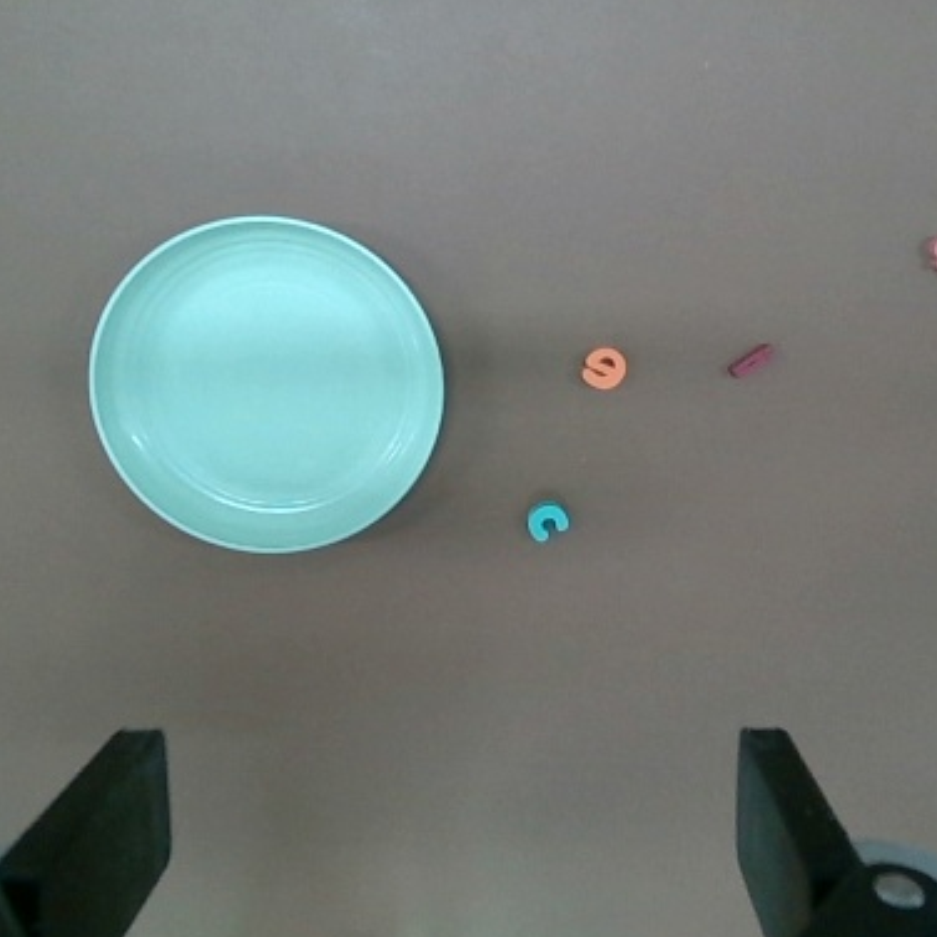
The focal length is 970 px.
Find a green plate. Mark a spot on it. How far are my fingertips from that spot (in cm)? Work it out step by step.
Where the fingertips would meet: pixel (455, 750), depth ≈ 16.4 cm
Green plate: pixel (265, 387), depth ≈ 57.1 cm
Forward = object depth − fingertip depth = 57.1 − 16.4 = 40.7 cm
Right of the fingertips ≈ -13.8 cm
Down from the fingertips ≈ -6.1 cm
Distance = √(forward² + right² + down²) = √(40.7² + (-13.8)² + (-6.1)²) = 43.4 cm
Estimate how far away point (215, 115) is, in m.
0.538
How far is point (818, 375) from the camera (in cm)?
60.8
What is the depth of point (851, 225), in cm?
58.8
